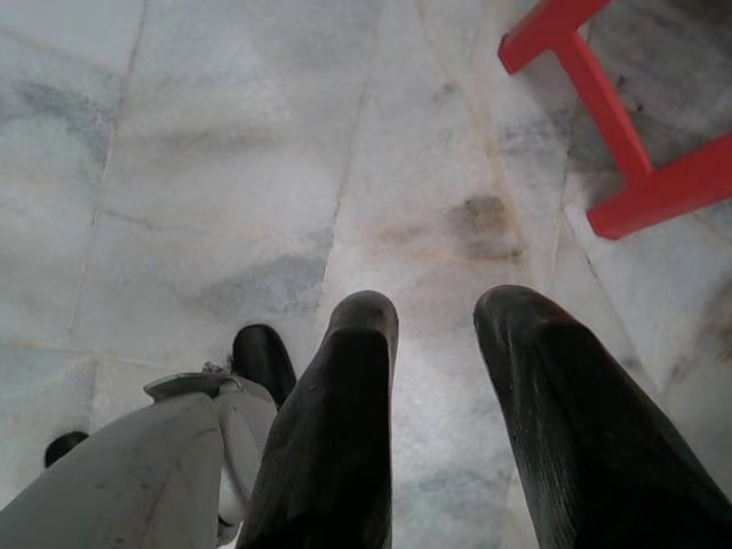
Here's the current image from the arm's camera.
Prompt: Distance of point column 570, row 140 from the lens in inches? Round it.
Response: Approximately 27 inches

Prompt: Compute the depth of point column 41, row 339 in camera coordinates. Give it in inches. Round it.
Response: Approximately 24 inches

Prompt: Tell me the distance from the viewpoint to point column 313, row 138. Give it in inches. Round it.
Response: Approximately 26 inches

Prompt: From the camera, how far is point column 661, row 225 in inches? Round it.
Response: Approximately 27 inches

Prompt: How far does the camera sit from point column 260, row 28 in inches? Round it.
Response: Approximately 26 inches

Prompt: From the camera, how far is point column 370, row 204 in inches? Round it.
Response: Approximately 26 inches

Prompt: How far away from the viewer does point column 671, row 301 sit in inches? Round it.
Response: Approximately 27 inches

